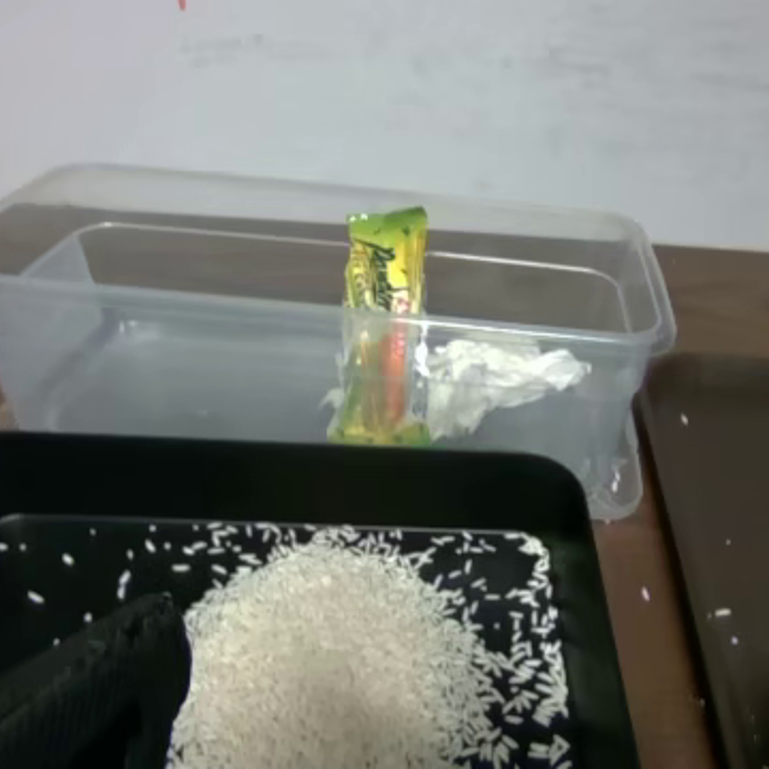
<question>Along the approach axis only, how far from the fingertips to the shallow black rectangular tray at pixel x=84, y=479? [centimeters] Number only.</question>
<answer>18.0</answer>
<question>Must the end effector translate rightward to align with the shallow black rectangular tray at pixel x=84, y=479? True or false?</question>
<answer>False.</answer>
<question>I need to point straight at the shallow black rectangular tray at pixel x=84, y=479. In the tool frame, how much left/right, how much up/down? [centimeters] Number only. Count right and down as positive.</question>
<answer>[-17.5, 9.7]</answer>
